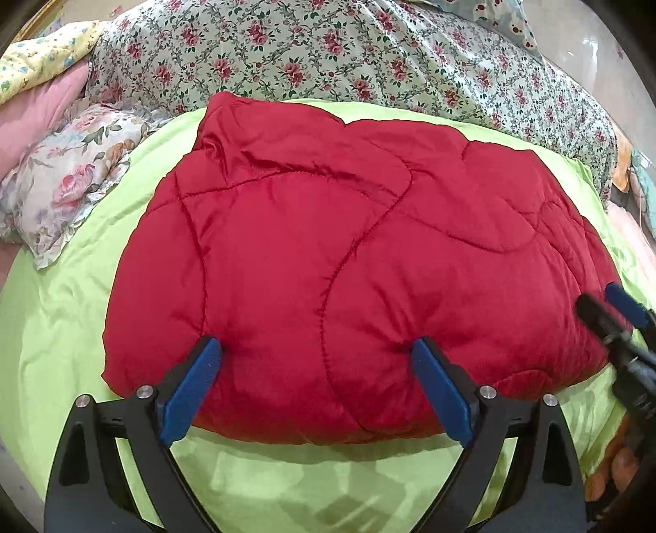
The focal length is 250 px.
Going straight from the red quilted padded garment located at (328, 254) to the floral bedspread located at (369, 61) covers 50.4 cm.
The estimated distance from the surface at (203, 266) to the surface at (124, 169) is 42.3 cm.
From the lens, the red quilted padded garment located at (328, 254) is about 12.4 cm away.
The actual distance between the surface at (335, 218) and the surface at (494, 130) is close to 63.3 cm.
Seen from the camera, the floral bedspread located at (369, 61) lies at a depth of 38.3 cm.
